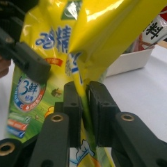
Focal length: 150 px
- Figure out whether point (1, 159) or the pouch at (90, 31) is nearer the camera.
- Point (1, 159)
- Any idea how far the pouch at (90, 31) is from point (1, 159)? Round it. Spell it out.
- Seven centimetres
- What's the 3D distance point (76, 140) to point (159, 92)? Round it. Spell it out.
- Twenty-five centimetres
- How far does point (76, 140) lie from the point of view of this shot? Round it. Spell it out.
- Eight centimetres
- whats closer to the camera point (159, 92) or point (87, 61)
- Point (87, 61)
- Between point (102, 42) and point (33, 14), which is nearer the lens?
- Point (102, 42)
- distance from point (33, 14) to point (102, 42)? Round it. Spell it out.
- Eight centimetres
